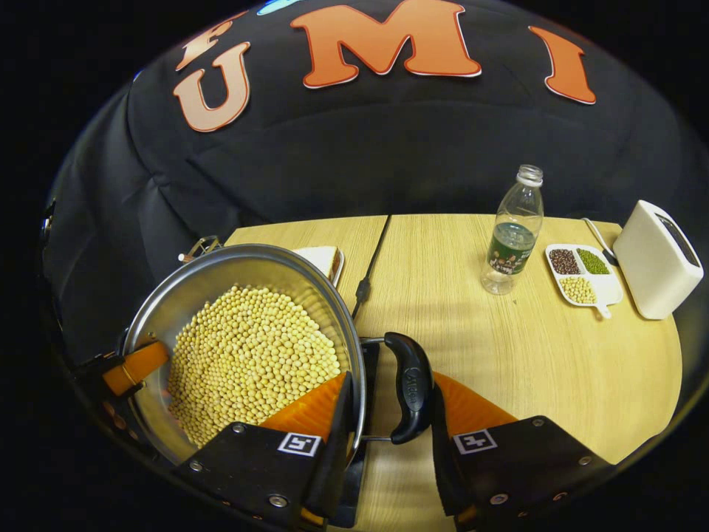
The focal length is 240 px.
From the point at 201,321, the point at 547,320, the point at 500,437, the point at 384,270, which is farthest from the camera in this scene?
the point at 384,270

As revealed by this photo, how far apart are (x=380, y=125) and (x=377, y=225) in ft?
0.898

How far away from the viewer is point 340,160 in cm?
56.3

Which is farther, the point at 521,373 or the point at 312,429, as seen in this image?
the point at 521,373

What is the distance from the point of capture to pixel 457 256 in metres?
0.431

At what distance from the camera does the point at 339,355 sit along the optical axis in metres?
0.176

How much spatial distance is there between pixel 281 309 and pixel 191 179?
30.02 inches

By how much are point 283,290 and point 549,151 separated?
636mm

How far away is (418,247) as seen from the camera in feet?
1.556

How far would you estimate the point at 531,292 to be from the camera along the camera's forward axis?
1.064 feet

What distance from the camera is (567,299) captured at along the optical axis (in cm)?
27.8

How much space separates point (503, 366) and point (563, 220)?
0.470 m

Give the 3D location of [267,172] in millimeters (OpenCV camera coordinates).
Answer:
(-251, -306, 621)

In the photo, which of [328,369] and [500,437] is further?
[328,369]

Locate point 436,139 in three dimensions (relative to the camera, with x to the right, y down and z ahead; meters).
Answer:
(0.173, -0.330, 0.461)

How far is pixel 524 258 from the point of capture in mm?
269

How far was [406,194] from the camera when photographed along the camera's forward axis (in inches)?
23.75

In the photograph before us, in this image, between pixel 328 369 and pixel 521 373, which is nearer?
pixel 328 369

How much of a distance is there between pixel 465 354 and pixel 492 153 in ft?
1.617

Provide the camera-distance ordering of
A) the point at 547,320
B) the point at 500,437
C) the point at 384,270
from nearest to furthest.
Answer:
the point at 500,437 < the point at 547,320 < the point at 384,270

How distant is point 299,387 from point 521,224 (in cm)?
30.3

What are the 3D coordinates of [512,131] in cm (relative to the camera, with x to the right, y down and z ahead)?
(33.3, -35.4, 37.9)

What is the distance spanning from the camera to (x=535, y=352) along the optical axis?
25.1 centimetres
